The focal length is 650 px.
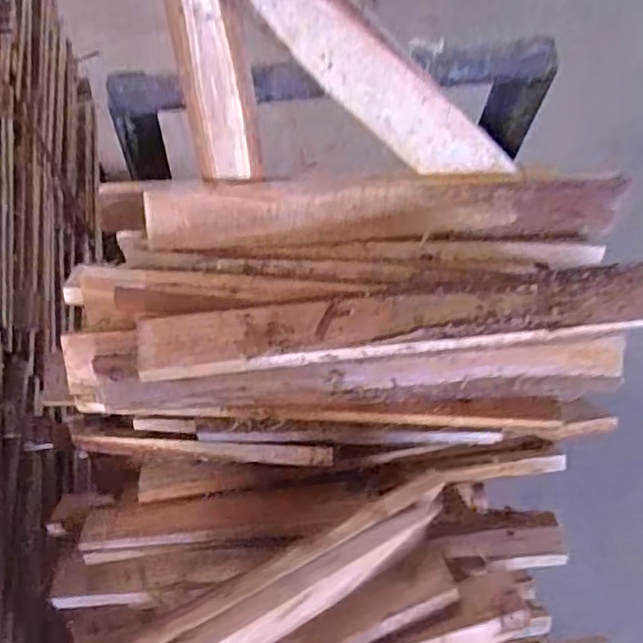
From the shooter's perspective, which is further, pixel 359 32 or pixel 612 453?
pixel 612 453

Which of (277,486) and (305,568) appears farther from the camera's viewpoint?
(277,486)

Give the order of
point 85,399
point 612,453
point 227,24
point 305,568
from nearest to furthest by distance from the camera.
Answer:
point 305,568, point 227,24, point 85,399, point 612,453

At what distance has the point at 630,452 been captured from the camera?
1787mm

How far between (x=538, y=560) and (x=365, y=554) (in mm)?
191

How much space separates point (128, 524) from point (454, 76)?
1.779 feet

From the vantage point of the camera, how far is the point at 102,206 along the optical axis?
2.241ft

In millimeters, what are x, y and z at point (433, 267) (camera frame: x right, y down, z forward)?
(112, -50, 716)

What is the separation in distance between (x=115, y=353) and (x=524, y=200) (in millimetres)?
443

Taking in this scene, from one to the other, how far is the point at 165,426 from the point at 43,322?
566 millimetres

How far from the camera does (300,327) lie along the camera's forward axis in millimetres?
606

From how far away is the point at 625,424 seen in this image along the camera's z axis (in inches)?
70.75

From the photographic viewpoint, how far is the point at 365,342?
602 mm

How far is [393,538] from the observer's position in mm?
552

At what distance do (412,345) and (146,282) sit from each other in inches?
10.55

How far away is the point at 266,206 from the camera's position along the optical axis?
0.67m

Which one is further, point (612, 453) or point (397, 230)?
point (612, 453)

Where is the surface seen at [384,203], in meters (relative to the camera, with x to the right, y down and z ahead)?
(0.059, -0.113, 0.699)

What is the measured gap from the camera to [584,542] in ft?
5.45

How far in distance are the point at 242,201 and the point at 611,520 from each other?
1.48 meters

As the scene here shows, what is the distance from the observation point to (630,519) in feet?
5.67

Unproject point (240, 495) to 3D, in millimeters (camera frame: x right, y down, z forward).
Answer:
(-88, 189, 675)

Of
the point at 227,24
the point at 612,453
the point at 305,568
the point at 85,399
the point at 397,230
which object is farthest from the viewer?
the point at 612,453
